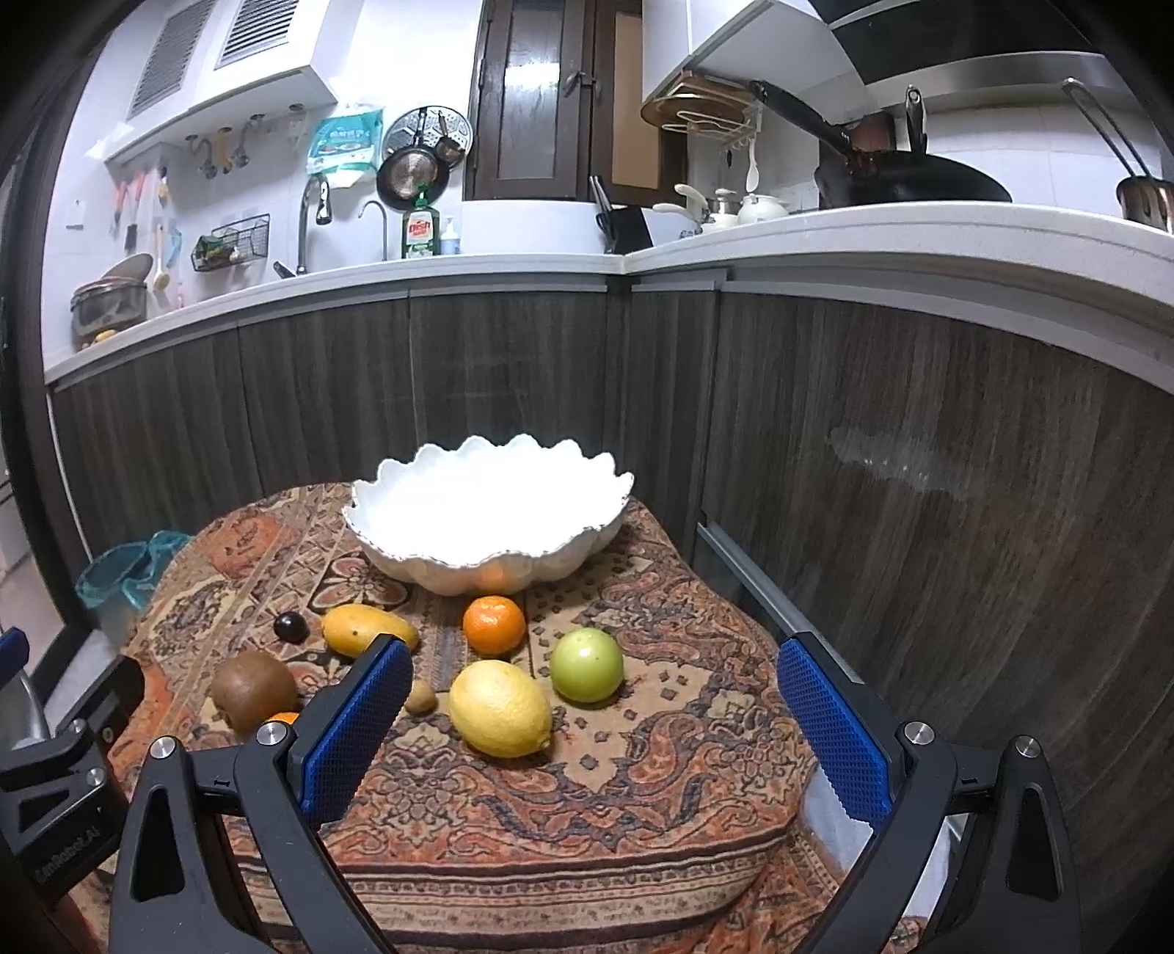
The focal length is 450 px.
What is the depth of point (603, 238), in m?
1.262
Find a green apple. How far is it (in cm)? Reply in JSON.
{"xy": [585, 660], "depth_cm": 26.2}
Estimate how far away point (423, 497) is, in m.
0.494
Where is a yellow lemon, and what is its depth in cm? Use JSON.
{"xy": [499, 710], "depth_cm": 21.6}
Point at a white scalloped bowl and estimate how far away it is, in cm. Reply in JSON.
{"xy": [475, 518], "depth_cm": 49.4}
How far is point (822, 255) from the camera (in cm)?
31.0
